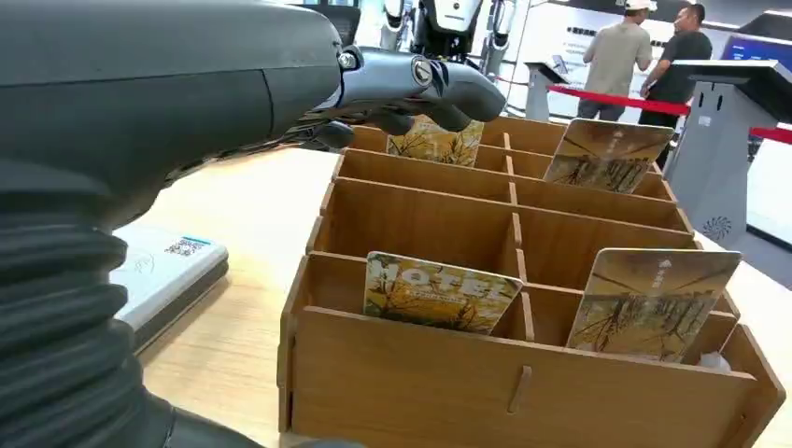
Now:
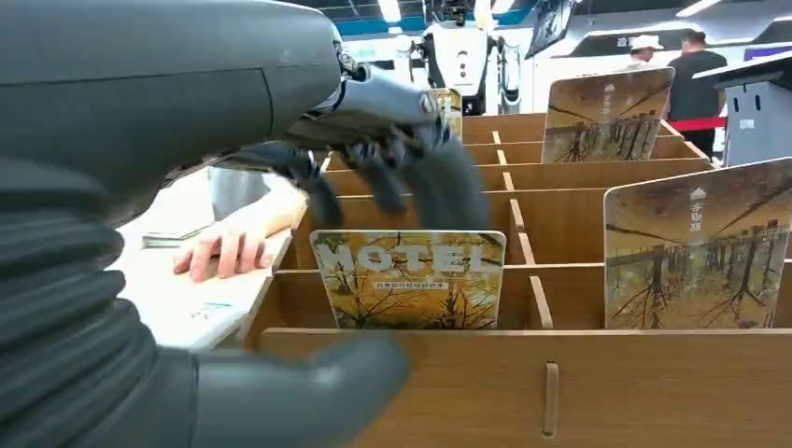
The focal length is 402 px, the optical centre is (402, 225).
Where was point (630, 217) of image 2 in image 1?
[612, 270]
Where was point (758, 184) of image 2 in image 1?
[709, 265]
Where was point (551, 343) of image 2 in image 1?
[530, 353]
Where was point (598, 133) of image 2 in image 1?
[597, 166]
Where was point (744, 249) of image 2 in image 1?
[684, 305]
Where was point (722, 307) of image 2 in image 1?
[655, 339]
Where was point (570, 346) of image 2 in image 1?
[544, 357]
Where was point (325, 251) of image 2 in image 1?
[377, 265]
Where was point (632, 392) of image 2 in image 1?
[578, 392]
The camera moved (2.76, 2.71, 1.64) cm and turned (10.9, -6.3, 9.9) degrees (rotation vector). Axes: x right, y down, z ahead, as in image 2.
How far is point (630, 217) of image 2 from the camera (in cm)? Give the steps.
In image 1: (612, 270)
Lens distortion: small
Without the rotation = (612, 270) rotated by (-10.9, 6.3, -9.9) degrees = (692, 310)
Parallax in y = 310 − 217 = 93 px
Pixels from centre = 310 − 225 = 85 px
Depth = (focal length × move down − pixels from centre × move ahead) / parallax = (402 × 2.71 − 85 × 1.64) / 93 = (1089.42 − 139.4) / 93 = 950.02 / 93 = 10.2 cm
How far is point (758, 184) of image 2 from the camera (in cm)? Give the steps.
In image 1: (709, 265)
Lens distortion: small
Without the rotation = (709, 265) rotated by (-10.9, 6.3, -9.9) degrees = (805, 287)
Parallax in y = 287 − 184 = 103 px
Pixels from centre = 287 − 225 = 62 px
Depth = (focal length × move down − pixels from centre × move ahead) / parallax = (402 × 2.71 − 62 × 1.64) / 103 = (1089.42 − 101.68) / 103 = 987.74 / 103 = 9.6 cm
